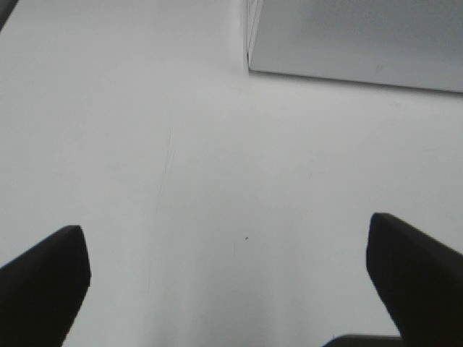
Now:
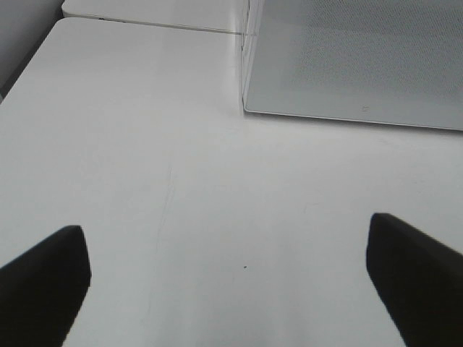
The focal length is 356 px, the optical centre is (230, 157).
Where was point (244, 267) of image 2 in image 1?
[246, 238]
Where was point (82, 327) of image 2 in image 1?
hidden
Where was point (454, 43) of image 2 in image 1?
out of view
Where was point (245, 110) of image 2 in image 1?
[250, 69]
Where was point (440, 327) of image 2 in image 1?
on the gripper
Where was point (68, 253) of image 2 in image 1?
on the gripper
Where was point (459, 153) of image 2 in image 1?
out of view
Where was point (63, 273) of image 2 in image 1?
on the gripper
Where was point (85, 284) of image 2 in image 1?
on the gripper
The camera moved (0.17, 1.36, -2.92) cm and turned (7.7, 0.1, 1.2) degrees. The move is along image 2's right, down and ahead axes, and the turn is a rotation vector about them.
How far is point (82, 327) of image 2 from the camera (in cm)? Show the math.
Match in image 1: hidden, so can't triangulate
Depth: about 31.8 cm
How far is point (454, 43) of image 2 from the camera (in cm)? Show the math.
Match in image 1: out of view, so can't triangulate
Depth: about 39.9 cm
